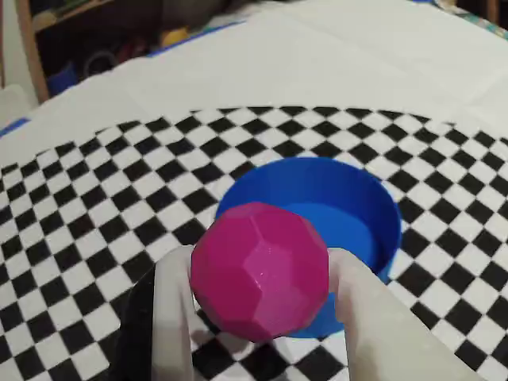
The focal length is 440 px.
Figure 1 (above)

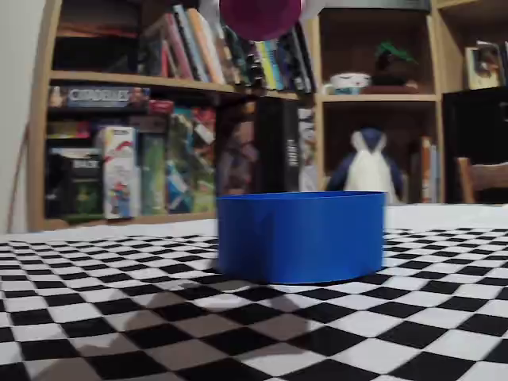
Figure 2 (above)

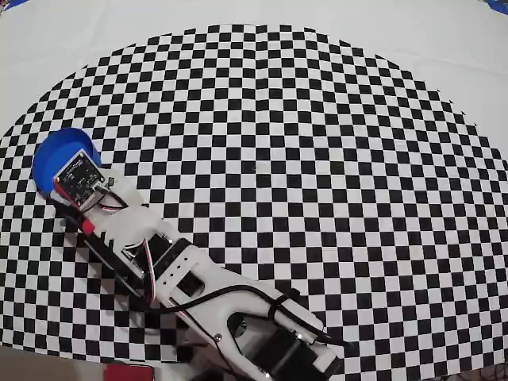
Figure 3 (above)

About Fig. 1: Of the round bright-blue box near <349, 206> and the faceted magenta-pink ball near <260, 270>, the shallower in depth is the faceted magenta-pink ball.
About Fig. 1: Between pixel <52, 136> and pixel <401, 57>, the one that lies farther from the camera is pixel <401, 57>.
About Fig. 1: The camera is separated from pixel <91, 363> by 20.5 centimetres.
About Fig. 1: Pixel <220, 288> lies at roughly 10.8 centimetres from the camera.
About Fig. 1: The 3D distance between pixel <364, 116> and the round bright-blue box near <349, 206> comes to 11.4 centimetres.
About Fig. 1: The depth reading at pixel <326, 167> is 26.5 centimetres.
